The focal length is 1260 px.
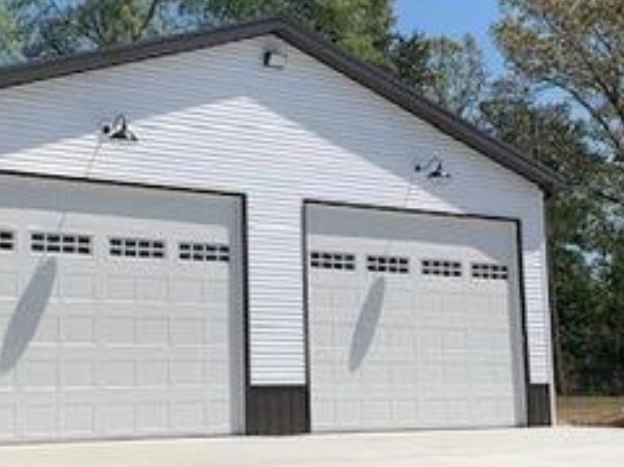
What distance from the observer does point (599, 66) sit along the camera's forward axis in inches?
1529

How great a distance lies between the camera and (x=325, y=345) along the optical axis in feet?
57.0

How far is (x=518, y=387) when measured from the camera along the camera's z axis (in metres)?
19.3

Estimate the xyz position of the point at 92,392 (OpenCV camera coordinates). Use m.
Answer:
(-2.69, 1.95, 15.35)

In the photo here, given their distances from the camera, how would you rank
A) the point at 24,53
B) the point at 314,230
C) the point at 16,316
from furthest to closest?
the point at 24,53 > the point at 314,230 > the point at 16,316

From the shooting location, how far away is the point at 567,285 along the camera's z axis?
43793 mm

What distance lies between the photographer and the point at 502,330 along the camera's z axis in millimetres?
19320

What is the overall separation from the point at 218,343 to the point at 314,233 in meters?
2.21

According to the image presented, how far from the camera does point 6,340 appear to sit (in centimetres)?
1473

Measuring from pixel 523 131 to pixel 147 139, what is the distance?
2966 cm

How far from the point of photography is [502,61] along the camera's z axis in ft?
135

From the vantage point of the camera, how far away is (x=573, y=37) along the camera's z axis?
127 feet

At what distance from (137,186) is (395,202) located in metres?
4.17

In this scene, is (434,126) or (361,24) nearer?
(434,126)

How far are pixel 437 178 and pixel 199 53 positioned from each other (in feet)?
13.7

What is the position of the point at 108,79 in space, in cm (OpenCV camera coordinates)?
(-260, -197, 1602)

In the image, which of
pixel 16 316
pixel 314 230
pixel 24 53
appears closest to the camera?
pixel 16 316

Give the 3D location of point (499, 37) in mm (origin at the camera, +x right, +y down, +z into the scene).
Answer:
(5801, -6062, 39378)

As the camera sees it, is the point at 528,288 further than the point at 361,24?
No

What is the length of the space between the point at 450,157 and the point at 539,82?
873 inches

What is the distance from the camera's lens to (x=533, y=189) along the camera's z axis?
20.0 meters

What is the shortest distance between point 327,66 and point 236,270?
3.44 m

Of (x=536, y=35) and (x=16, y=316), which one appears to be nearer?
(x=16, y=316)
